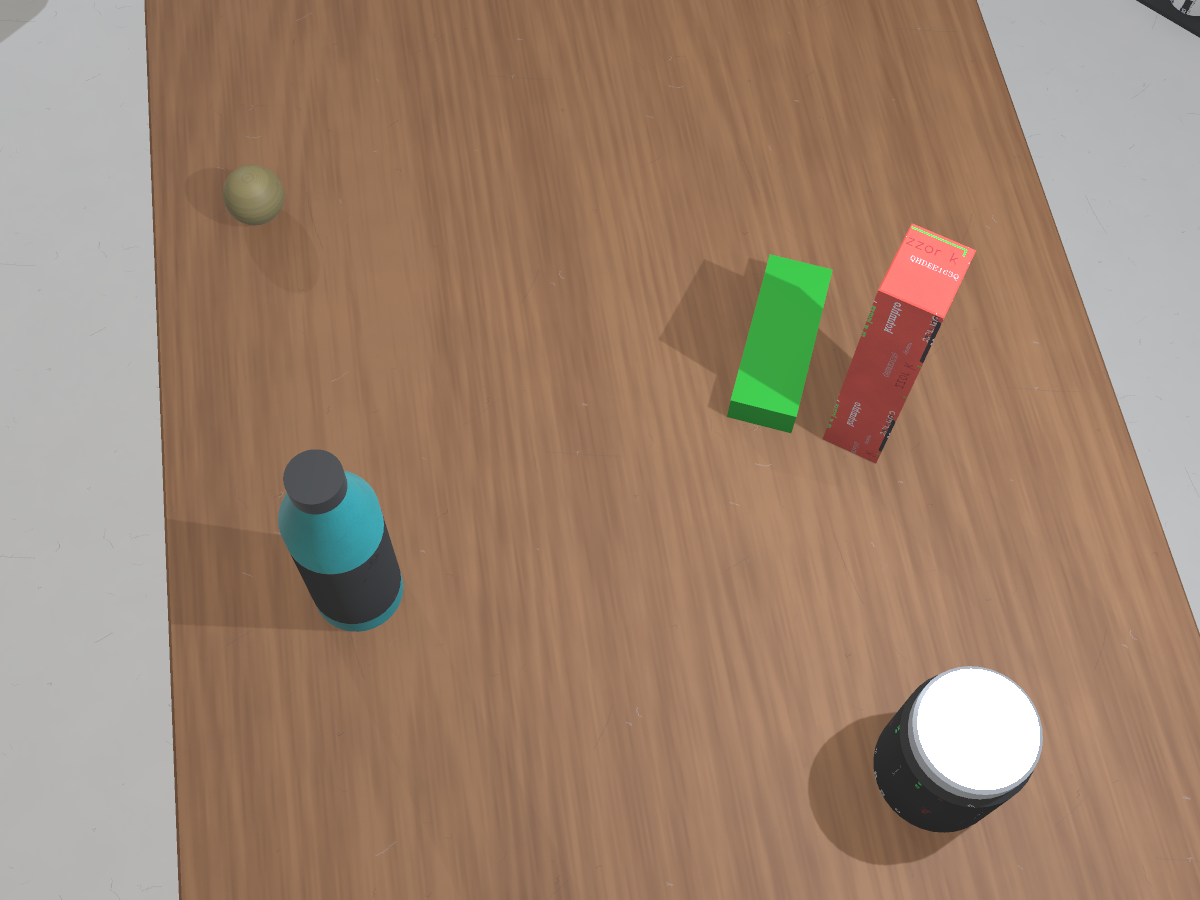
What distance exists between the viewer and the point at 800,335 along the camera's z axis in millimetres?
915

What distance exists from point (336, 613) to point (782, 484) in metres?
0.285

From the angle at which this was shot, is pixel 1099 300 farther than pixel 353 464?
Yes

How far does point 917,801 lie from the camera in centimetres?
76.6

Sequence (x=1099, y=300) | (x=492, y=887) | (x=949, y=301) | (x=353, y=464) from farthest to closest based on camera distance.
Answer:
1. (x=1099, y=300)
2. (x=353, y=464)
3. (x=492, y=887)
4. (x=949, y=301)

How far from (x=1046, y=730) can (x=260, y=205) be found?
1.940ft

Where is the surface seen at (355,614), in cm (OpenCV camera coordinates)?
(-14.0, 9.4, 82.3)

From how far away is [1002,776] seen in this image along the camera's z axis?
724 mm

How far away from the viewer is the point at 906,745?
74.8 cm

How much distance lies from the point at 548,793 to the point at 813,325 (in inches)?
13.30

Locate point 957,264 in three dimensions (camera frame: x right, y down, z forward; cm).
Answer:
(18.8, -9.7, 75.2)

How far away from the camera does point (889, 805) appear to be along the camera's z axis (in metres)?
0.807

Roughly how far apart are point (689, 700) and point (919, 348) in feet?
0.798

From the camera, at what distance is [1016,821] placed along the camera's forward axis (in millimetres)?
811

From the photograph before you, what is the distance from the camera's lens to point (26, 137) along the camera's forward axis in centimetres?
181.4

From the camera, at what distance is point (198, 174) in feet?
3.238
